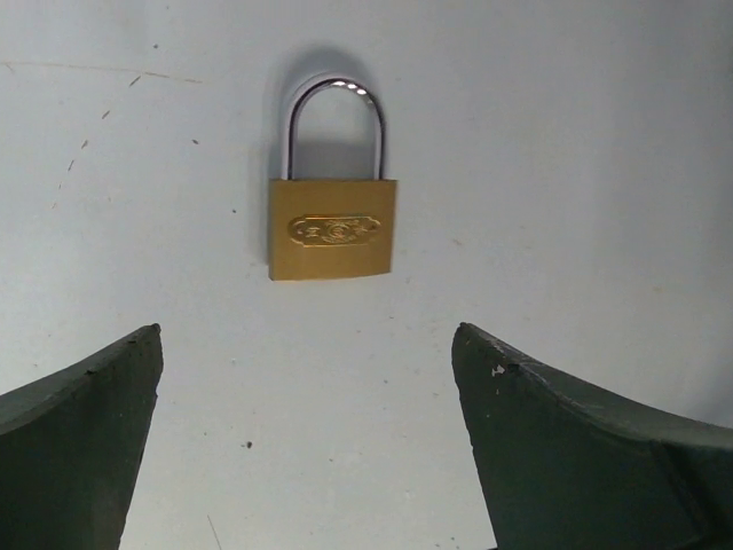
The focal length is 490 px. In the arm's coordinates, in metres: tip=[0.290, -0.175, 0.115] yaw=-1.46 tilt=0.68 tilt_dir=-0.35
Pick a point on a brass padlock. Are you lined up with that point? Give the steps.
Brass padlock: at (333, 214)
Spot straight below the gripper: (236, 258)
Error right in the image ~ 0.046 m
Error up in the image ~ 0.021 m
Image right, in the arm's axes = (cos(yaw), sin(yaw)) = (cos(-1.46), sin(-1.46)) = (0.111, -0.994)
Image up, in the arm's axes = (-sin(yaw), cos(yaw)) = (0.994, 0.111)
Move = error right * image right + error up * image up = 0.046 * (0.111, -0.994) + 0.021 * (0.994, 0.111) = (0.026, -0.043) m
Target = tip + move = (0.290, -0.175) + (0.026, -0.043) = (0.316, -0.218) m
Length of the move = sqrt(0.026**2 + (-0.043)**2) = 0.050 m
Lined up (within 0.02 m)? 0.050 >= 0.02, so no
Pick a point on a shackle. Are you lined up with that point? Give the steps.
Shackle: at (326, 80)
Spot straight below the gripper: (236, 258)
Error right in the image ~ 0.048 m
Error up in the image ~ 0.085 m
Image right, in the arm's axes = (cos(yaw), sin(yaw)) = (cos(-1.46), sin(-1.46)) = (0.111, -0.994)
Image up, in the arm's axes = (-sin(yaw), cos(yaw)) = (0.994, 0.111)
Move = error right * image right + error up * image up = 0.048 * (0.111, -0.994) + 0.085 * (0.994, 0.111) = (0.090, -0.038) m
Target = tip + move = (0.290, -0.175) + (0.090, -0.038) = (0.380, -0.213) m
Length of the move = sqrt(0.090**2 + (-0.038)**2) = 0.098 m
Lined up (within 0.02 m)? 0.098 >= 0.02, so no
